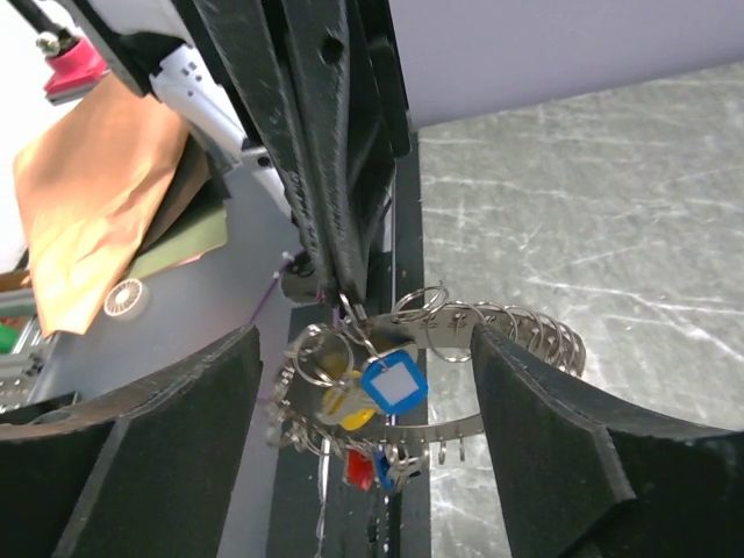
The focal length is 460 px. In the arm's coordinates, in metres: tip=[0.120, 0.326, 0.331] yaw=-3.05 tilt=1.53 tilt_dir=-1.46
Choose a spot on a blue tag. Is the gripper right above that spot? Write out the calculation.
Blue tag: at (393, 380)
Where the gripper would land: (376, 354)
Offset right in the picture ≈ 0.003 m
Offset up in the picture ≈ -0.006 m
Picture right, in the arm's axes = (cos(yaw), sin(yaw)) = (cos(-3.05), sin(-3.05)) = (-0.996, -0.091)
Picture up, in the arm's axes = (-sin(yaw), cos(yaw)) = (0.091, -0.996)
Move = offset right · picture right + offset up · picture up = 0.003 · (-0.996, -0.091) + (-0.006) · (0.091, -0.996) = (-0.004, 0.006) m
Goal = tip + move = (0.120, 0.326) + (-0.004, 0.006) = (0.116, 0.332) m
Distance to move = √((-0.004)² + 0.006²) = 0.007 m
Lined up (within 0.02 m)? 0.007 < 0.02, so yes
